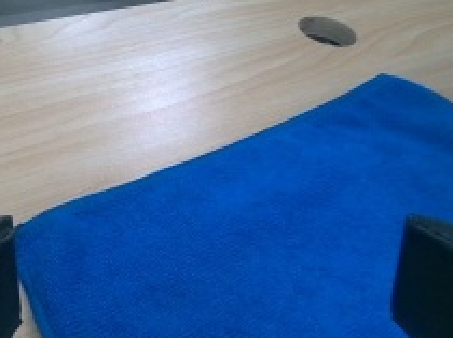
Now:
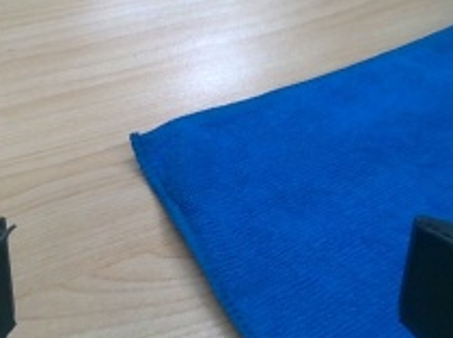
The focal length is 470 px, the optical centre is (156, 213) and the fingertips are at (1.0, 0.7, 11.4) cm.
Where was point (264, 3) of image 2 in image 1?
[159, 76]
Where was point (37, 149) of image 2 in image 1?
out of view
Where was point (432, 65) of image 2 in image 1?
[310, 141]
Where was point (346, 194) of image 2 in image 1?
[215, 282]
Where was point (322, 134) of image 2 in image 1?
[198, 218]
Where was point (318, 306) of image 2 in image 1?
out of view
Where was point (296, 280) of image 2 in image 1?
out of view
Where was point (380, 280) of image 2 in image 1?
out of view
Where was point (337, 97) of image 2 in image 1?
[217, 178]
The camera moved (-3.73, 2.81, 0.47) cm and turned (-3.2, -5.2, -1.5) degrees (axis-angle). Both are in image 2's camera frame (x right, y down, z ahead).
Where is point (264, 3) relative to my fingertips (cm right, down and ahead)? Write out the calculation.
In image 1: (159, 76)
Lens distortion: small
Corrected for the turn = (159, 76) rotated by (3.2, 5.2, 1.5) degrees = (206, 47)
Shift in x = 206 − 264 = -58 px
Pixels from centre = 206 − 156 = 50 px
Depth = (focal length × move right − pixels from centre × move ahead) ÷ shift = (470 × (-3.73) − 50 × 0.47) ÷ (-58) = (-1753.1 − 23.5) ÷ (-58) = -1776.6 ÷ (-58) = 30.6 cm
Right of the camera ≈ 7.1 cm
Down from the camera ≈ -13.8 cm
Offset = (right, down, depth) − fingertips = (7.1, -13.8, 30.6) − (1.0, 0.7, 11.4) = (6.1, -14.5, 19.2) cm
Between the fingers? no
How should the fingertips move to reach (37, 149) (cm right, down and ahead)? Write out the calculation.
In image 1: out of view, so can't triangulate
Depth by eye ≈ 20.9 cm
Right of the camera = (x − centre x) × depth ÷ focal length = (37 − 156) × 20.9 ÷ 470 = -5.3 cm
Down from the camera = (y − centre y) × depth ÷ focal length = (149 − 213) × 20.9 ÷ 470 = -2.8 cm
Offset = (right, down, depth) − fingertips = (-5.3, -2.8, 20.9) − (1.0, 0.7, 11.4) = (-6.3, -3.5, 9.5) cm
Between the fingers? no
